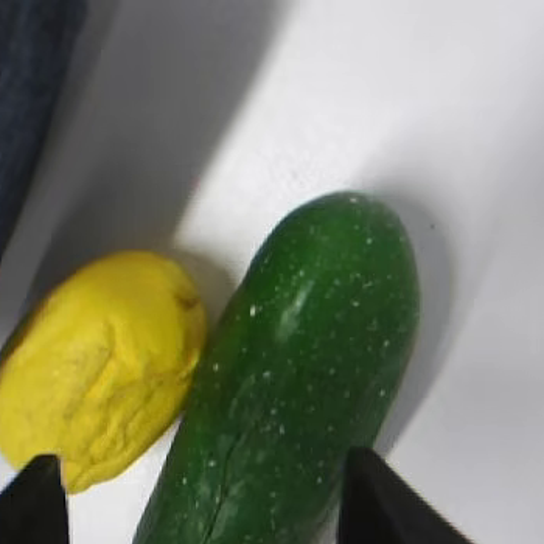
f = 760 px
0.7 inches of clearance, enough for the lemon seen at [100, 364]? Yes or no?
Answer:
No
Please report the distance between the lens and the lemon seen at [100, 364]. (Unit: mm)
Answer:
185 millimetres
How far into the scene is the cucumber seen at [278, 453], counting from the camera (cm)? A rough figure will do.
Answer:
18 centimetres
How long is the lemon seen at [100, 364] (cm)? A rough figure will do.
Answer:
7 centimetres
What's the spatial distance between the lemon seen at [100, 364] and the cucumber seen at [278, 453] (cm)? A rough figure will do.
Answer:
5 centimetres
